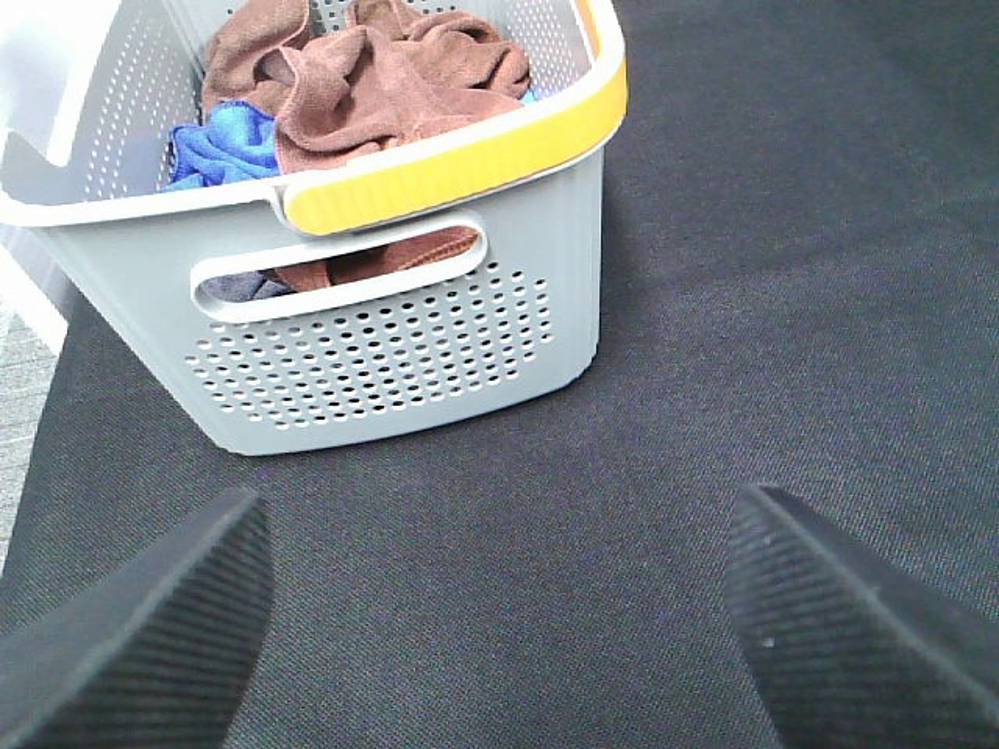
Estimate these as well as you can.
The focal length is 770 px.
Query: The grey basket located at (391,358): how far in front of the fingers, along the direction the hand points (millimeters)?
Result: 245
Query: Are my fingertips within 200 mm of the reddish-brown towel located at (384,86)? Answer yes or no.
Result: no
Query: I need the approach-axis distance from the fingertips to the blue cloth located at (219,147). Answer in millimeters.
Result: 396
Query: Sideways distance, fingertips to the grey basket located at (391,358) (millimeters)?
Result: left 48
